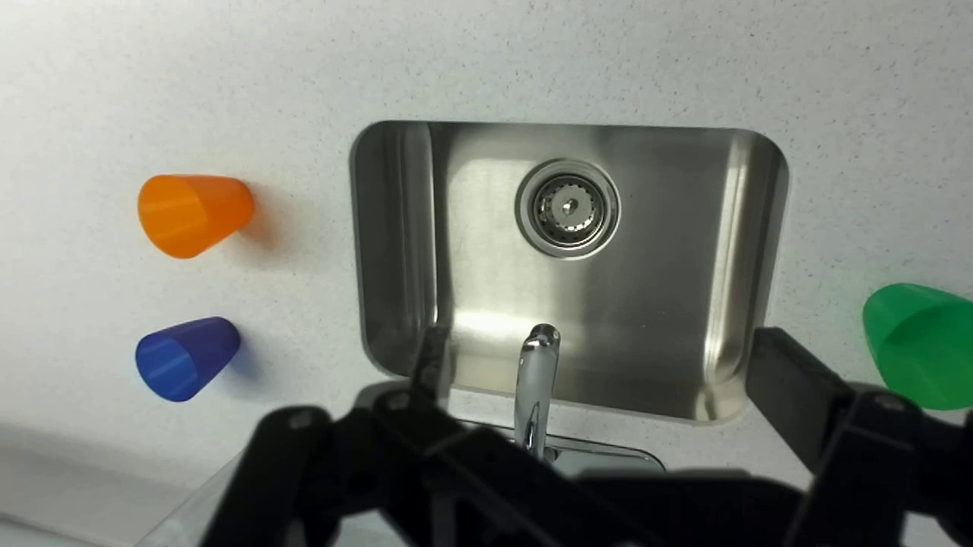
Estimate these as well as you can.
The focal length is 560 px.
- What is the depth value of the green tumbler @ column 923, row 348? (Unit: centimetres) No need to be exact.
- 40 centimetres
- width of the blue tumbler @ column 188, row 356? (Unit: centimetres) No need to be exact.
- 7 centimetres
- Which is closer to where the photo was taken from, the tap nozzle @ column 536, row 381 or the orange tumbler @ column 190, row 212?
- the tap nozzle
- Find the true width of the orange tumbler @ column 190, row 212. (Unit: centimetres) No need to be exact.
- 7 centimetres
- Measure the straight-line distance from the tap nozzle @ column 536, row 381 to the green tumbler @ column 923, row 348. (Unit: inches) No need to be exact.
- 11 inches
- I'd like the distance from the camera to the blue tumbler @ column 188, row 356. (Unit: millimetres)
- 556 millimetres
